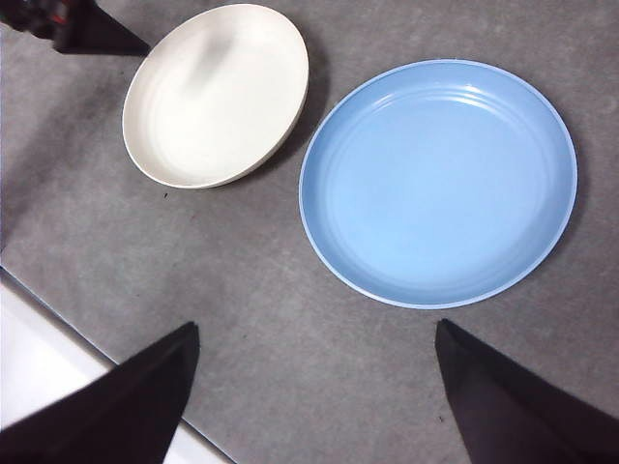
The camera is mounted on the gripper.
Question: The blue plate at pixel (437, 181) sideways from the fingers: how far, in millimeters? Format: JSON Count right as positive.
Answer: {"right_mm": 95}

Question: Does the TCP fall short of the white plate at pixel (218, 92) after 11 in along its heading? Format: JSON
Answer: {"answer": true}

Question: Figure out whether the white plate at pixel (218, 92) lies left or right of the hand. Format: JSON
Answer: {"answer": "left"}

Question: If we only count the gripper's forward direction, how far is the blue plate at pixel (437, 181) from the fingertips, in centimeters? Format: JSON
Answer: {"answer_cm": 23.2}

